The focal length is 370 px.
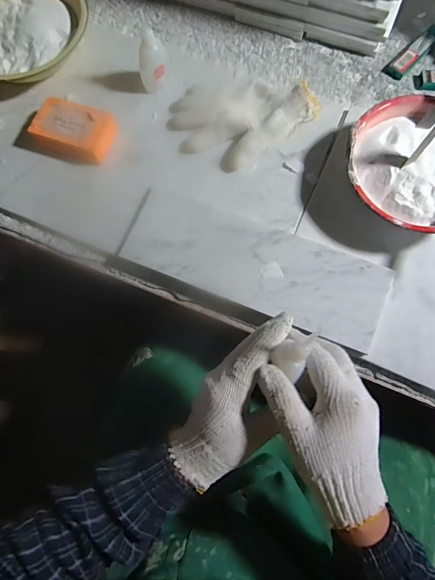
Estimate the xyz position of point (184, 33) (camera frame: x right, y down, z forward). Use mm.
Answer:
(-48, -373, 545)

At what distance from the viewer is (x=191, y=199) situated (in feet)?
1.506

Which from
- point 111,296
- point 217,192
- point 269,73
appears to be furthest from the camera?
point 111,296

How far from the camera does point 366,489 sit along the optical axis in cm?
28.6

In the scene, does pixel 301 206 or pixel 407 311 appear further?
pixel 301 206

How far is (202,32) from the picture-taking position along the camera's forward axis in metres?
0.545

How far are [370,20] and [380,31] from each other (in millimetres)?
20

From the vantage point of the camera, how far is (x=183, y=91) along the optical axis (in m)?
0.499

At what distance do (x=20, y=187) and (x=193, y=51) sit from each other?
0.308 metres

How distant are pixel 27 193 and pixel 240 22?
38.8 centimetres

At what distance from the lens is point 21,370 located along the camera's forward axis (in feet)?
3.193

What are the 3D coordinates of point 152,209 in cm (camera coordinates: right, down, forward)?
(-7.9, -9.8, 45.6)

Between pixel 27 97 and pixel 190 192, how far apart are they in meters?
0.271

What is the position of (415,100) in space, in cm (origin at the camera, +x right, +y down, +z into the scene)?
(22.8, -21.7, 43.0)

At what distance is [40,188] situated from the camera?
18.92 inches

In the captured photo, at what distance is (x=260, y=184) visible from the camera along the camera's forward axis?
466mm

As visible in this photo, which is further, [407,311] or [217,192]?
[217,192]

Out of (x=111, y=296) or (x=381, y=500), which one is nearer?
(x=381, y=500)

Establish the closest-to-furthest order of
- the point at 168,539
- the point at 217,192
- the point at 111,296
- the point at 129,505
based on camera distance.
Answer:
1. the point at 129,505
2. the point at 168,539
3. the point at 217,192
4. the point at 111,296

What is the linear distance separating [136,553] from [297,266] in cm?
32.6

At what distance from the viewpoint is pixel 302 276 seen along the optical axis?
430mm

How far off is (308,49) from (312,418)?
0.501 meters

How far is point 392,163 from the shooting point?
16.35 inches
